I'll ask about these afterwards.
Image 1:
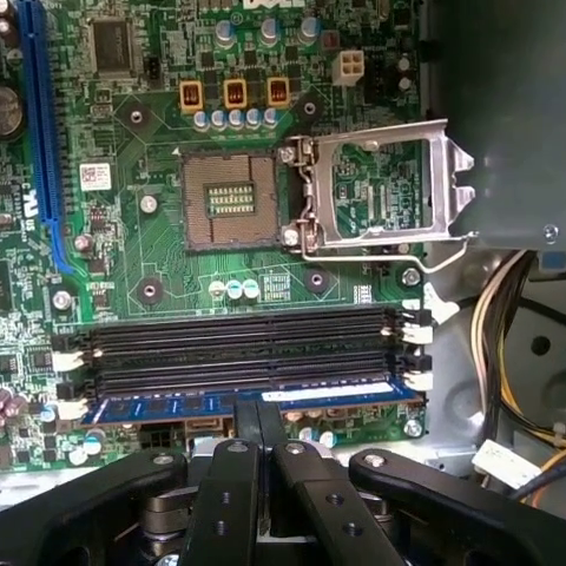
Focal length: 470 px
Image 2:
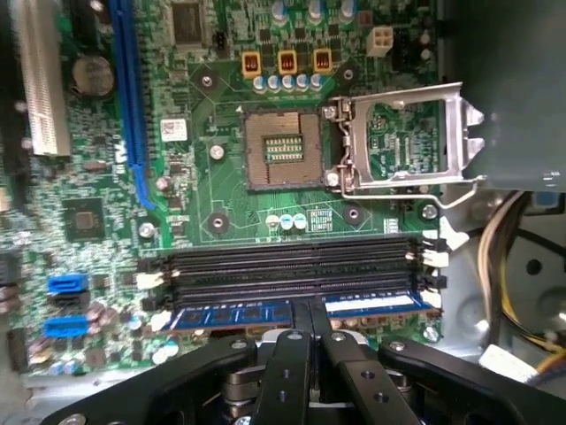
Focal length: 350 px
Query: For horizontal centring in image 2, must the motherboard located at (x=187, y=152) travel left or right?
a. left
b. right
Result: b
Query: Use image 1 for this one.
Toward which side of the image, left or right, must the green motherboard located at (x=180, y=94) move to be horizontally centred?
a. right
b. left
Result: a
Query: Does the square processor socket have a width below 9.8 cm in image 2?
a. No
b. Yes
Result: b
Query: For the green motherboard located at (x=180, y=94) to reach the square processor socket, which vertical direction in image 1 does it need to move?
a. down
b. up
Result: a
